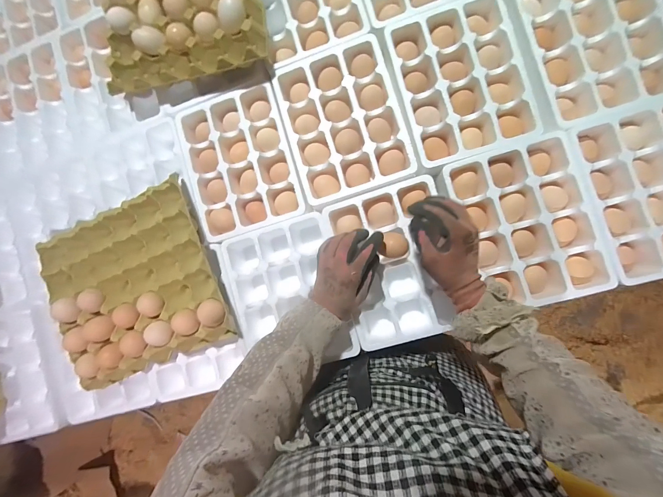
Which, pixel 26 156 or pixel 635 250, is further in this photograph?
pixel 26 156

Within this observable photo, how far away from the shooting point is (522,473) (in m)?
0.200

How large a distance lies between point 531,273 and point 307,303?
0.366 m

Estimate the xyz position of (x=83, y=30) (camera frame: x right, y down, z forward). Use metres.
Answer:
(-0.473, -0.416, 0.573)

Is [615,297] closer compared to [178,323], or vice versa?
[178,323]

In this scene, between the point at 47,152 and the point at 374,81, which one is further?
the point at 47,152

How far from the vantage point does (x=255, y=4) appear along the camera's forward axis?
0.482m

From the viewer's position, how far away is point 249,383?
34.0 centimetres

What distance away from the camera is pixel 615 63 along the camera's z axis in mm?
466

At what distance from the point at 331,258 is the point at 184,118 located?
380mm

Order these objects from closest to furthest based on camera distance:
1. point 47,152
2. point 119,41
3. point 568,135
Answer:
point 568,135
point 119,41
point 47,152

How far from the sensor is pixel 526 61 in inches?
18.16

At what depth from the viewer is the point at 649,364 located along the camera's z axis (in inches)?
49.97

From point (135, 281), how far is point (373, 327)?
16.43 inches

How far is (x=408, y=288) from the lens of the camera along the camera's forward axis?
1.731 ft

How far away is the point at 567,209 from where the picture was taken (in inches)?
18.26

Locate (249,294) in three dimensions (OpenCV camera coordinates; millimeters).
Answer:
(-149, 83, 545)

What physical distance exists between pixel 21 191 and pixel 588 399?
0.921m

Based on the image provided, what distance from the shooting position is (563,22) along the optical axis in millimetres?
468

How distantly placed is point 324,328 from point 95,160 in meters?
0.527

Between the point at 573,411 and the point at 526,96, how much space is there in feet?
1.412

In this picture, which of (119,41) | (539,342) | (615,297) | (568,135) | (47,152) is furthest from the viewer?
(615,297)

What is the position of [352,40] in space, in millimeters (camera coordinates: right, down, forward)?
(35, -340, 492)
